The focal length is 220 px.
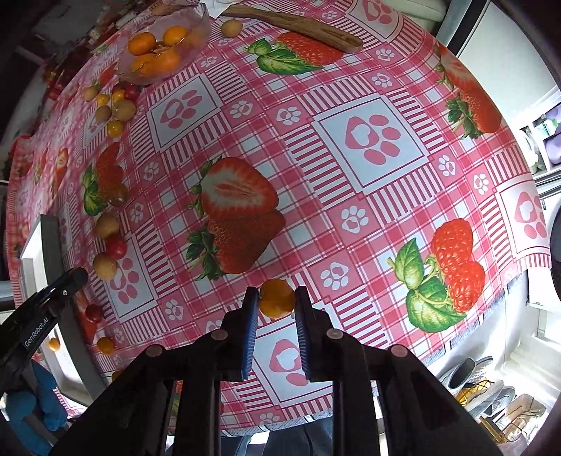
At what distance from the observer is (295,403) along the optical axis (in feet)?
0.439

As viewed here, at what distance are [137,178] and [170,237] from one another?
0.074m

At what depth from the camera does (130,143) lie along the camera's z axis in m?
0.174

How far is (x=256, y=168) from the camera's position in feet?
0.491

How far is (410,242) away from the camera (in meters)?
0.130

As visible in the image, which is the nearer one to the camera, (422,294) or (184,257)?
(422,294)

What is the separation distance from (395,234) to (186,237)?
6.06 inches

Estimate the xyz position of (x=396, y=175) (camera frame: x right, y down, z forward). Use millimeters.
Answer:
(88, -46, 134)

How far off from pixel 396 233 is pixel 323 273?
0.058 metres

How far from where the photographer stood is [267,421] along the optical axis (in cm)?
13.4

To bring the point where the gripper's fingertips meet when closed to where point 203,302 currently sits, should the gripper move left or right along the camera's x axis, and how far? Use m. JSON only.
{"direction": "left", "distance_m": 0.056}

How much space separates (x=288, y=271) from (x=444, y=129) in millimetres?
177

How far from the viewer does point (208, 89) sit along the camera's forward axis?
0.161 meters

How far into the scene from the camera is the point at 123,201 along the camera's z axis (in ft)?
0.523

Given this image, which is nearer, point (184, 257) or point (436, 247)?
point (436, 247)

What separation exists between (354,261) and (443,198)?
0.290ft

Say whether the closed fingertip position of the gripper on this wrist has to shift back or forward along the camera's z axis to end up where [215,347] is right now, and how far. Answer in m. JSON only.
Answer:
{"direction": "back", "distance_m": 0.063}

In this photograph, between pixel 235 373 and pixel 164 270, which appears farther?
pixel 164 270

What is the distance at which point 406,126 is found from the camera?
0.132m

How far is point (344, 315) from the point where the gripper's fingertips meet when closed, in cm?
4.9

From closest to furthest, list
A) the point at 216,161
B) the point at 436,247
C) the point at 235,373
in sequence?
the point at 235,373 < the point at 436,247 < the point at 216,161

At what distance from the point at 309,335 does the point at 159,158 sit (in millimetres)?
184

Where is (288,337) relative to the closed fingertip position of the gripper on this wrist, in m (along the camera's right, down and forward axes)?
(0.008, 0.033, 0.012)

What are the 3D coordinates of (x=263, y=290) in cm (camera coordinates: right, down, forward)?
(-0.6, 2.7, 11.2)

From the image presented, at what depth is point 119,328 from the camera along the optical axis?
0.169 metres

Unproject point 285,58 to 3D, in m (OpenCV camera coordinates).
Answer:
(0.010, -0.169, 0.150)

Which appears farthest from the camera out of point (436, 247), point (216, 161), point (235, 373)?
point (216, 161)
